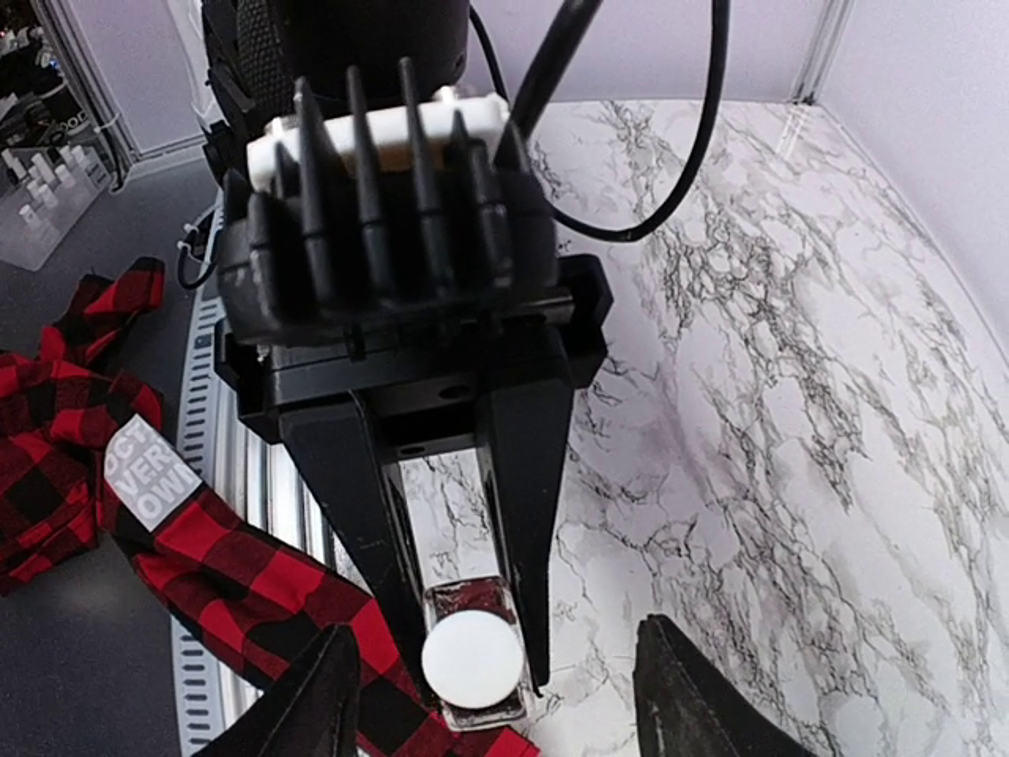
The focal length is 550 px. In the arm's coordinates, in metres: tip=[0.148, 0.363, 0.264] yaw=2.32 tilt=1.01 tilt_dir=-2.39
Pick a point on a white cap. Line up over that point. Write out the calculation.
White cap: at (475, 655)
Where the gripper would land: (497, 649)
Error right in the image ≈ -0.003 m
Error up in the image ≈ -0.002 m
Image right, in the arm's axes = (cos(yaw), sin(yaw)) = (cos(2.32), sin(2.32)) = (-0.681, 0.732)
Image up, in the arm's axes = (-sin(yaw), cos(yaw)) = (-0.732, -0.681)
Move = error right · image right + error up · image up = -0.003 · (-0.681, 0.732) + (-0.002) · (-0.732, -0.681) = (0.004, -0.001) m
Goal = tip + move = (0.148, 0.363) + (0.004, -0.001) = (0.152, 0.362) m
Distance to move = √(0.004² + (-0.001)²) = 0.004 m
Already lined up (within 0.02 m)? 0.004 < 0.02, so yes
